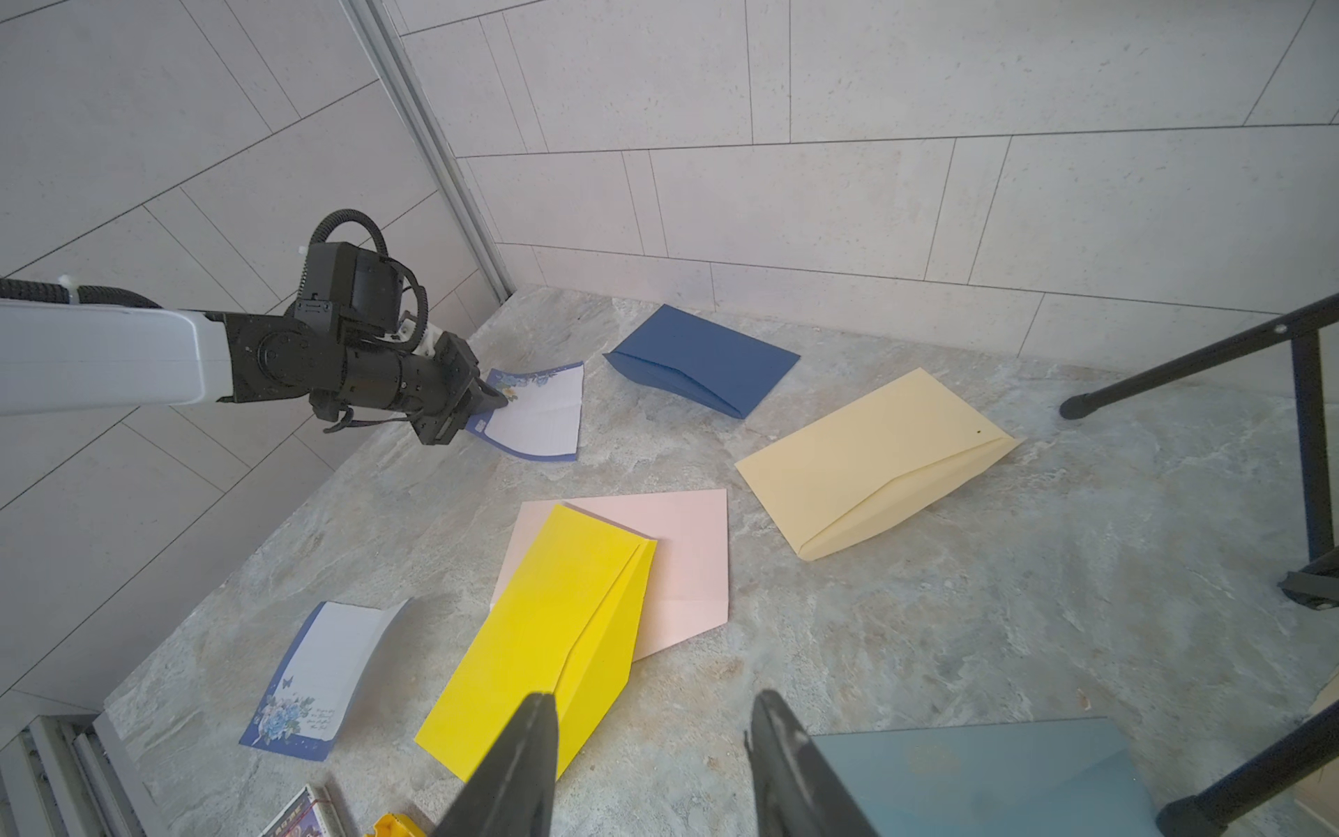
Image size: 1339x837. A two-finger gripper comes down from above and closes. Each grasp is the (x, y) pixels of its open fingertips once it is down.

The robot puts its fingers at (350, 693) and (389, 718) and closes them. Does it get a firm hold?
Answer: Yes

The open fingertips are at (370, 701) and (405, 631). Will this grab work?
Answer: No

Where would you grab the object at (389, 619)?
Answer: [[347, 677], [402, 709]]

